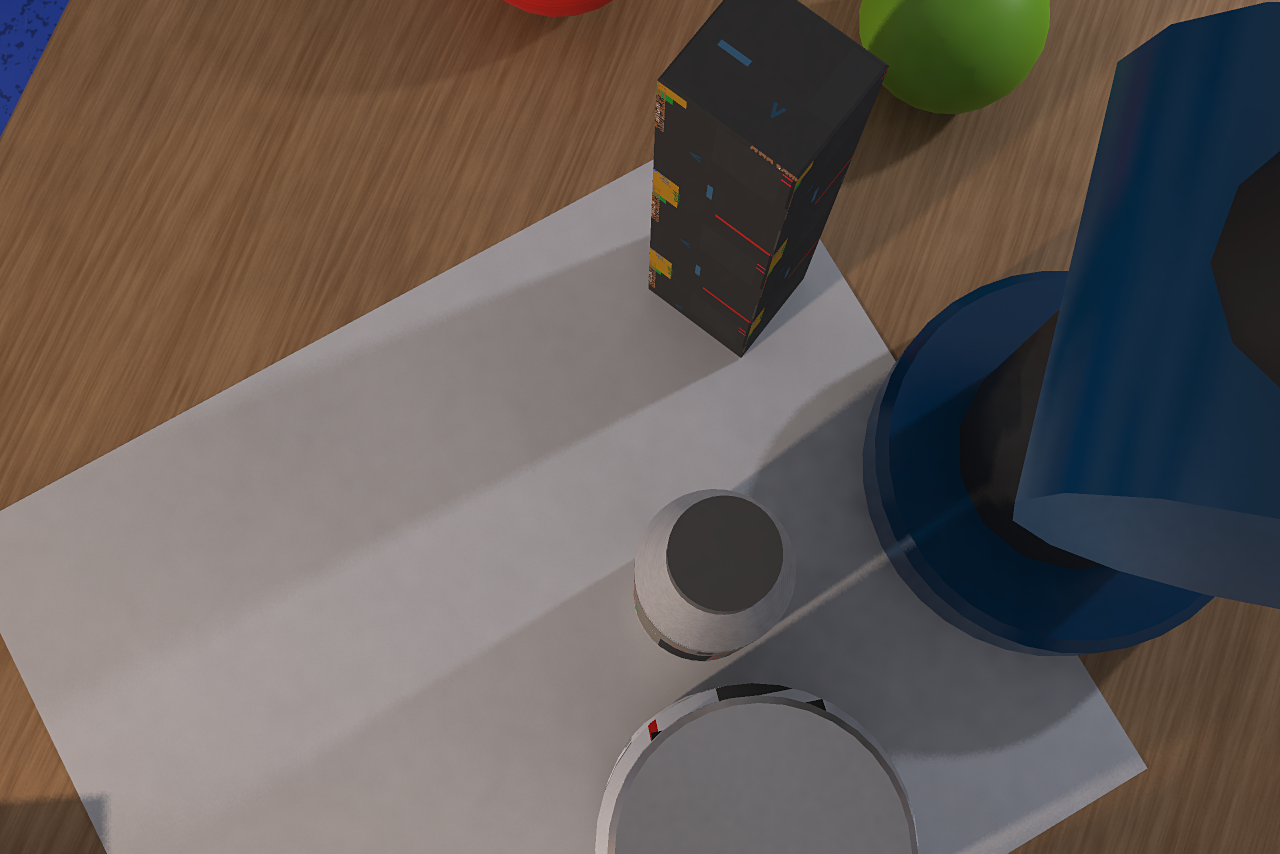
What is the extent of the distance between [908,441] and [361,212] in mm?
218

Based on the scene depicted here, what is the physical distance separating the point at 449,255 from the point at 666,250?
0.101m

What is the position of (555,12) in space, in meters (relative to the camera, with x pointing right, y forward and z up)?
(-0.031, 0.530, 0.151)

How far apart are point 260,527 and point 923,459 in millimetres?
234

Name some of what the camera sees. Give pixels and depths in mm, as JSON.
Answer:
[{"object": "box", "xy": [752, 160], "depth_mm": 362}]

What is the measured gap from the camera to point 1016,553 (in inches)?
19.09

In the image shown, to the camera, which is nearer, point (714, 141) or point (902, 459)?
point (714, 141)

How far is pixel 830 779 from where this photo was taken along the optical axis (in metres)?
0.386

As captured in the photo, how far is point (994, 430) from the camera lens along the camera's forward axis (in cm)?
44.5

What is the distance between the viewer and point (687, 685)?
0.510 metres

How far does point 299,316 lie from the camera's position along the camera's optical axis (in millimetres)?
536

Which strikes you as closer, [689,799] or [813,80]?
[813,80]

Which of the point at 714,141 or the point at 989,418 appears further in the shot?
the point at 989,418

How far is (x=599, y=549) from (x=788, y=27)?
0.719ft

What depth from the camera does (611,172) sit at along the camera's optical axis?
0.547 m

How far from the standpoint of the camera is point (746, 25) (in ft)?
1.185

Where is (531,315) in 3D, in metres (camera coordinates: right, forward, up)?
(-0.040, 0.536, 0.041)

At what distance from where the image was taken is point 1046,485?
0.312 metres
